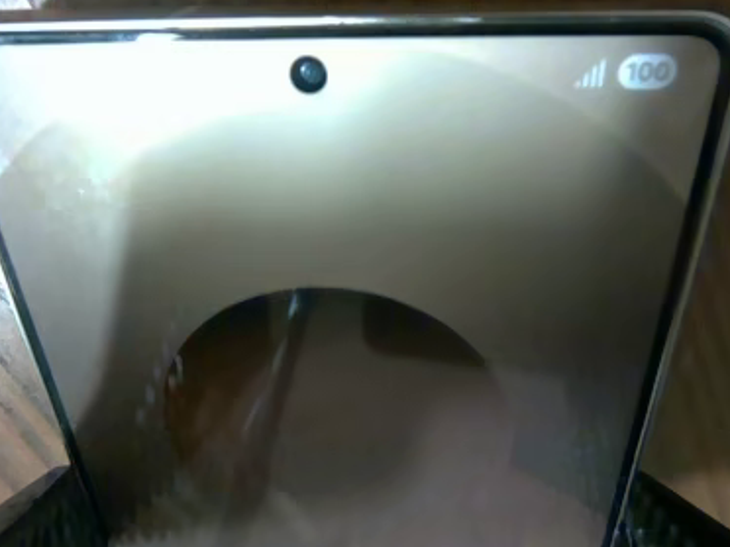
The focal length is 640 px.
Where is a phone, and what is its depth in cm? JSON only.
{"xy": [348, 218], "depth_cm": 6.8}
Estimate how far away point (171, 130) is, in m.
0.065
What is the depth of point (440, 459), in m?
0.082
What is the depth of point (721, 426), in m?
0.094
